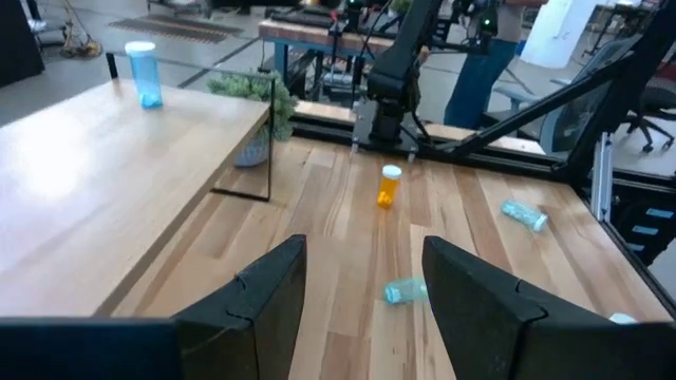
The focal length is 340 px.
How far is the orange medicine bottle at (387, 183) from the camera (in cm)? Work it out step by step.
Physical size: about 6.6 cm
Edges: (381, 207), (393, 165)
Size in pixels = sqrt((393 - 381)^2 + (207 - 165)^2) = 44 px
Distance from the camera = focal length * physical size / size in pixels = 340 * 6.6 / 44 = 51.0 cm
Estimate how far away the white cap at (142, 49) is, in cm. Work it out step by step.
Physical size: about 2.6 cm
Edges: (125, 49), (153, 49)
Size in pixels = 153 - 125 = 28 px
Distance from the camera = focal length * physical size / size in pixels = 340 * 2.6 / 28 = 31.6 cm
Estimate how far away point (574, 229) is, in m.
0.530
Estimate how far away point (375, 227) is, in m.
0.475
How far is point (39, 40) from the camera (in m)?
3.242
